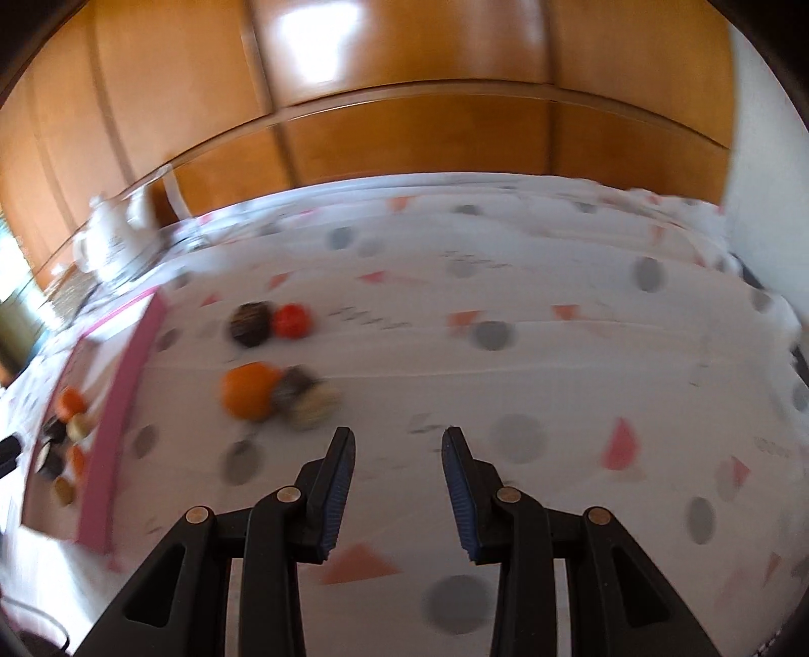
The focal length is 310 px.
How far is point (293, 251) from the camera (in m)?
0.325
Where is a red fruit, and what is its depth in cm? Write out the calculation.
Position in the image: (293, 318)
Edge pixels: (292, 303), (292, 338)
Apparent size = 338 - 303 = 35 px
True size: about 2.7 cm
Depth = focal length * true size / apparent size = 310 * 2.7 / 35 = 23.9 cm
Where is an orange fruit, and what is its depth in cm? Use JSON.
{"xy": [245, 388], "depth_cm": 17.0}
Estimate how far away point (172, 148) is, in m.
0.350
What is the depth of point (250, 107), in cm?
31.5
